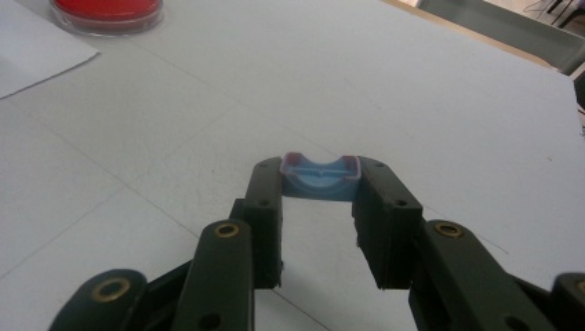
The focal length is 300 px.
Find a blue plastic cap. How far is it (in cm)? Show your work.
Location: (313, 181)
Edge pixels: (281, 175), (358, 179)
Apparent size = √((358 - 281)² + (179 - 175)²) = 77 px
True size ≈ 2.2 cm
Depth = focal length × true size / apparent size = 300 × 2.2 / 77 = 8.6 cm
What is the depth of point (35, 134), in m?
0.158
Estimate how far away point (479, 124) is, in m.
0.247
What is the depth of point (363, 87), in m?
0.248
